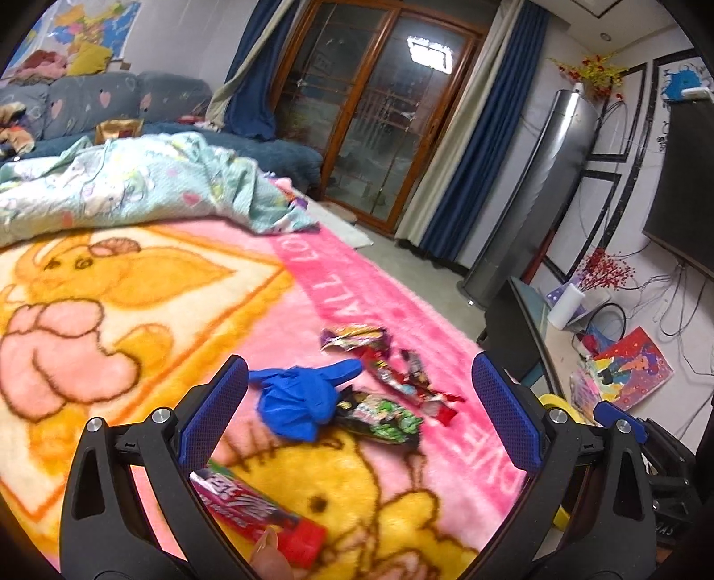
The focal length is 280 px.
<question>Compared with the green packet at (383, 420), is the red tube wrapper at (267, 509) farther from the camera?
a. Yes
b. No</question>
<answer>b. No</answer>
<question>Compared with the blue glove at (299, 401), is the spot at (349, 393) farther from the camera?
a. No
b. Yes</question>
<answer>b. Yes</answer>
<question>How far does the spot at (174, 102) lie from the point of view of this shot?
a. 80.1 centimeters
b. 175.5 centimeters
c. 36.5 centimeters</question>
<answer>b. 175.5 centimeters</answer>
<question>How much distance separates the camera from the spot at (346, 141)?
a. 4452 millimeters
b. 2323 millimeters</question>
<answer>b. 2323 millimeters</answer>
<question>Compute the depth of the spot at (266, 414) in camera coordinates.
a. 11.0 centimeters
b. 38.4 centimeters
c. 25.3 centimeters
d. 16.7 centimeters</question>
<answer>d. 16.7 centimeters</answer>
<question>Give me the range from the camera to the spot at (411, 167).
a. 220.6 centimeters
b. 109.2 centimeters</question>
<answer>a. 220.6 centimeters</answer>
